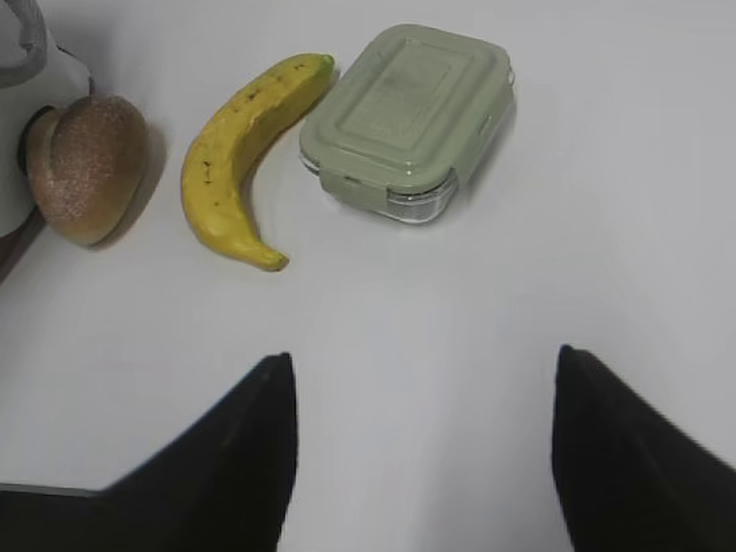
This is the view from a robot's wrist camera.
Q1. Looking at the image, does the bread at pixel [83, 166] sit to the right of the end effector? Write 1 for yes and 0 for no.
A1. 0

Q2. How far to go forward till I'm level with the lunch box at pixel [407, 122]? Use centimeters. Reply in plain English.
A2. In the gripper's forward direction, the gap from the tips to the lunch box at pixel [407, 122] measures 29.6 cm.

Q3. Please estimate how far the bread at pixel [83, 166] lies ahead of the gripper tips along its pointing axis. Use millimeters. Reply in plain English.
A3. Along where the gripper points, the separation between its tips and the bread at pixel [83, 166] is 289 mm.

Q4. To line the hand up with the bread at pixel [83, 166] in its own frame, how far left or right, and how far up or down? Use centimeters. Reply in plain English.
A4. The sideways and vertical offset from the gripper's axis to the bread at pixel [83, 166] is 19.8 cm to the left and 3.8 cm down.

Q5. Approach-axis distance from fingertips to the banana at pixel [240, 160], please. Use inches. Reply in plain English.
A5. The forward offset of the banana at pixel [240, 160] from the gripper's fingertips along the approach axis is 13.1 in.

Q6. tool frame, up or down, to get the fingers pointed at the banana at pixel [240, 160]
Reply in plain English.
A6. In the tool frame, the vertical direction toward the banana at pixel [240, 160] is down.

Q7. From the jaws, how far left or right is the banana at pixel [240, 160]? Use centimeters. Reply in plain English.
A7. The left/right displacement of the banana at pixel [240, 160] relative to the tool tip is 11.6 cm to the left.

